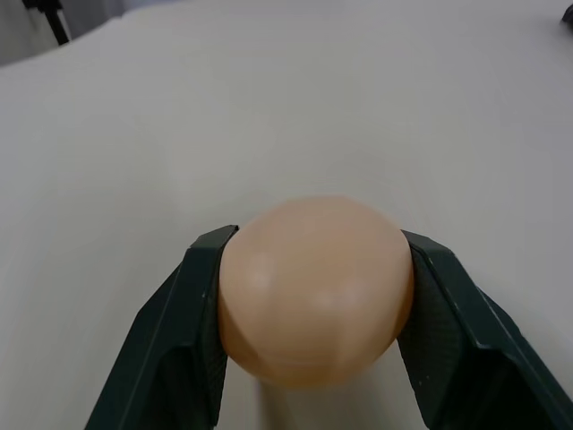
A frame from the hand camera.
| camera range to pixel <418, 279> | 0.074 m |
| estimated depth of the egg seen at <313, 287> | 0.067 m |
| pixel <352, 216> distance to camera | 0.080 m |
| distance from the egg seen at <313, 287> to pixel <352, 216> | 0.021 m |
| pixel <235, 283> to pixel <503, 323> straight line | 0.049 m |
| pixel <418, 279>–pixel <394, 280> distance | 0.007 m |
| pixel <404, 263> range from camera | 0.074 m |
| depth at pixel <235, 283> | 0.069 m |
